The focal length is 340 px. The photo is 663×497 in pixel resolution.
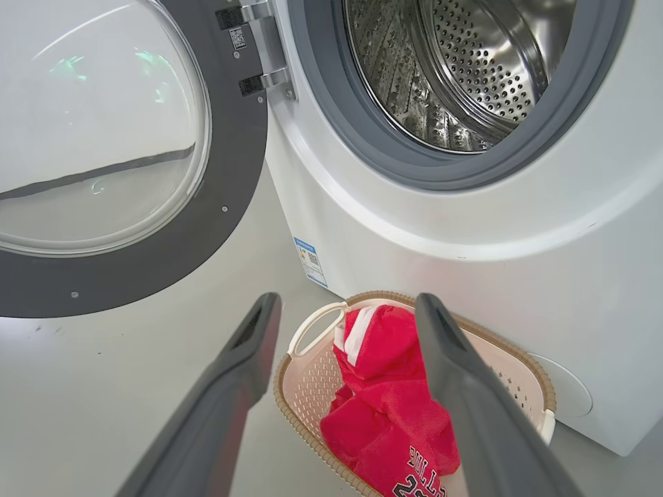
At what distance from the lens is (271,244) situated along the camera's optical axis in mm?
1010

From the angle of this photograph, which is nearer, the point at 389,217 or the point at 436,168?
the point at 436,168

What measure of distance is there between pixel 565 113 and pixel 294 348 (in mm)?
394

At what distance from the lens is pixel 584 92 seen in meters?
0.253

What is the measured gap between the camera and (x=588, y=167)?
27.4 cm

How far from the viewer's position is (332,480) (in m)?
0.455

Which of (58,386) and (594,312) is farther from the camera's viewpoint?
(58,386)

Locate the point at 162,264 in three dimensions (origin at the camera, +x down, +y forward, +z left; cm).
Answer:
(2.3, 49.1, 24.6)

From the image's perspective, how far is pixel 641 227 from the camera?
249 millimetres

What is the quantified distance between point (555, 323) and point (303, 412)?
33.4 cm

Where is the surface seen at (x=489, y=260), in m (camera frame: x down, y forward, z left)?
(0.013, 0.370, -0.173)

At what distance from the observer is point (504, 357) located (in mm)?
408

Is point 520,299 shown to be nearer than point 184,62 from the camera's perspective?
Yes

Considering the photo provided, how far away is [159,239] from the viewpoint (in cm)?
48.1

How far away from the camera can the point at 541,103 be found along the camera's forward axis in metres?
0.273

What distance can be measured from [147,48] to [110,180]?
16.1cm

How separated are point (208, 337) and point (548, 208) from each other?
68.8cm
